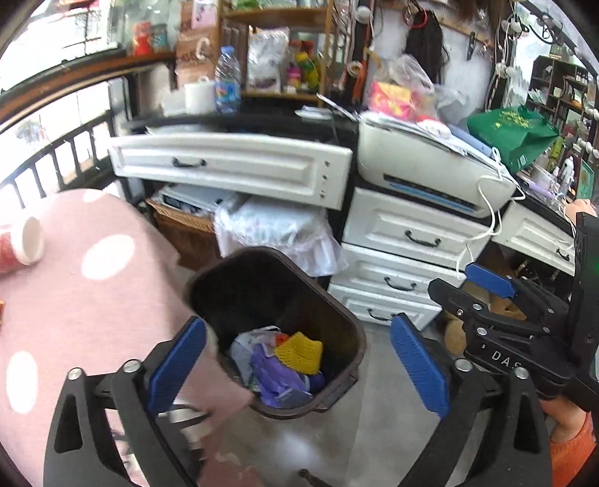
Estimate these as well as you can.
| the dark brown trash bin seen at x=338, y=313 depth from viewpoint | 375 mm |
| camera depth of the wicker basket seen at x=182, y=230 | 872 mm |
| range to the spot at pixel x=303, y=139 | 501 mm |
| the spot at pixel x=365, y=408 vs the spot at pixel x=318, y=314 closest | the spot at pixel x=318, y=314 |
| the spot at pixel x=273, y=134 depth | 518 mm |
